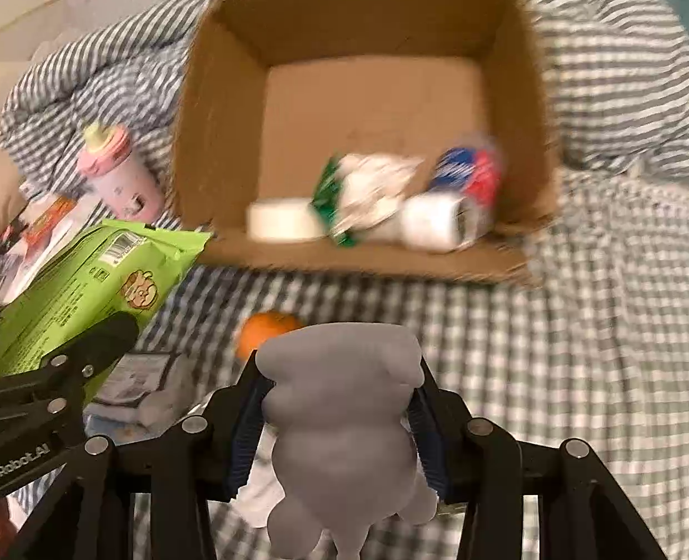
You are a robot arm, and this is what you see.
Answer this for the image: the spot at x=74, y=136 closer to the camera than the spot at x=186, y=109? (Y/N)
N
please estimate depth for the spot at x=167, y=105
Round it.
37 cm
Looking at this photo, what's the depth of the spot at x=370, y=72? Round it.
34 cm
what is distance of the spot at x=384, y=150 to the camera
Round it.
34 cm
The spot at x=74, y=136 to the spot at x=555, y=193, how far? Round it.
71 cm
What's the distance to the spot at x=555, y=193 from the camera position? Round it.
19 cm
